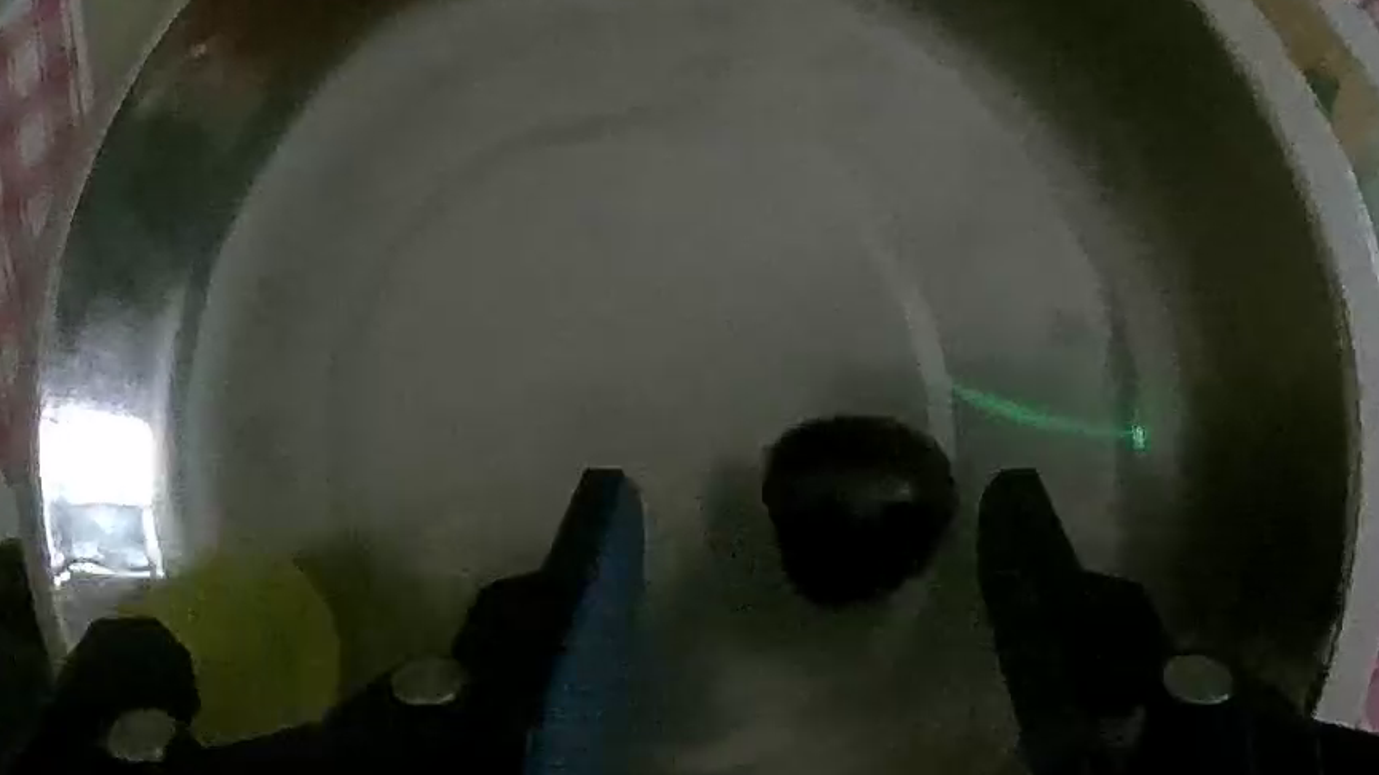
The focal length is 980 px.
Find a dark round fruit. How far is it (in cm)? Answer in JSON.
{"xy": [860, 507], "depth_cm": 13.0}
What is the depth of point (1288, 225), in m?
0.120
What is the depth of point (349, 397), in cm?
16.7
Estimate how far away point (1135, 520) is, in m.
0.138
